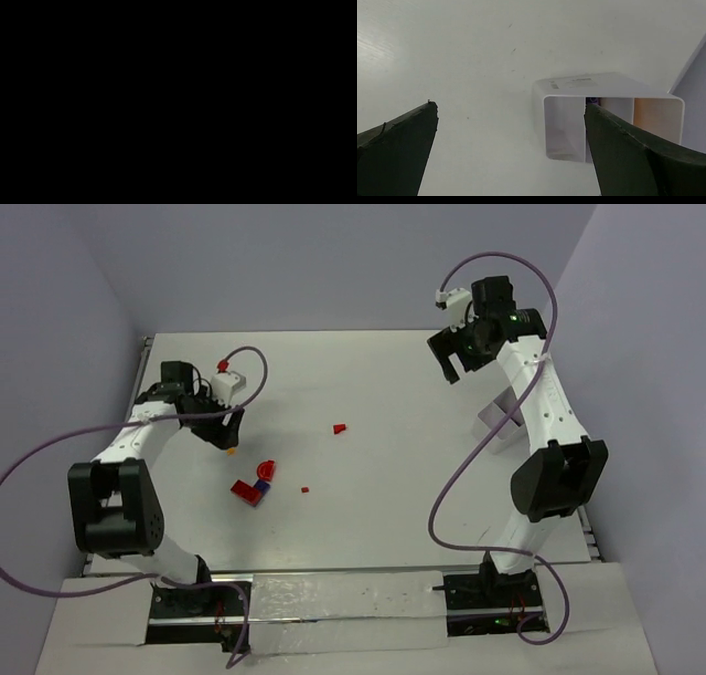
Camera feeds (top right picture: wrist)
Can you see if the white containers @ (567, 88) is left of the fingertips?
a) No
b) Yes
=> a)
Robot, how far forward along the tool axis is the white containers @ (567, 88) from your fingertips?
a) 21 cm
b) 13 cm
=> b)
